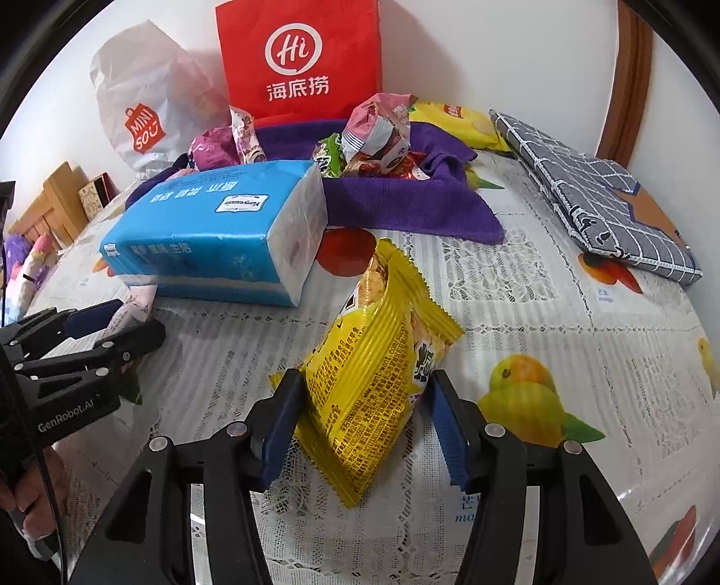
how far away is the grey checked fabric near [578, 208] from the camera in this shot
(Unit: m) 0.176m
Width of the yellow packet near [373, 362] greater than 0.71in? yes
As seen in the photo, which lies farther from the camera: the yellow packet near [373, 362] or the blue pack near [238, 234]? the blue pack
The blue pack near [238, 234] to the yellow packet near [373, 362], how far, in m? 0.082m
